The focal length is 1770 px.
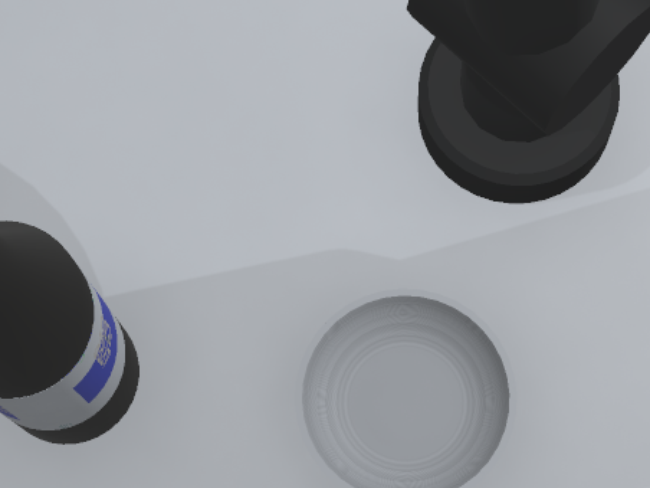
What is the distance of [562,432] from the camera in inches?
29.10

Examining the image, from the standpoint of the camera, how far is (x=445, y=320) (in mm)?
741

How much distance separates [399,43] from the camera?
78.5 centimetres

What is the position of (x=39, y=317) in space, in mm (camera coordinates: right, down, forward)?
(-96, 25, 596)

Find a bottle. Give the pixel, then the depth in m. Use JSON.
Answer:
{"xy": [12, 317], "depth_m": 0.584}

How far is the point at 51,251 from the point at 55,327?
2.7cm

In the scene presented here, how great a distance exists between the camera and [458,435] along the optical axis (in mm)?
736

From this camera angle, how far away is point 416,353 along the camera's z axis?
0.746 m

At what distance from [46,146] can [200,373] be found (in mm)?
124

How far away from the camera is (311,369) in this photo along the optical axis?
73.5 cm

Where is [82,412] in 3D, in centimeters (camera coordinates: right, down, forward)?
(-9.5, 6.6, 69.4)

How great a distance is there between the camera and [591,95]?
2.203 feet

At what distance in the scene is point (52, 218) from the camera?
772 millimetres
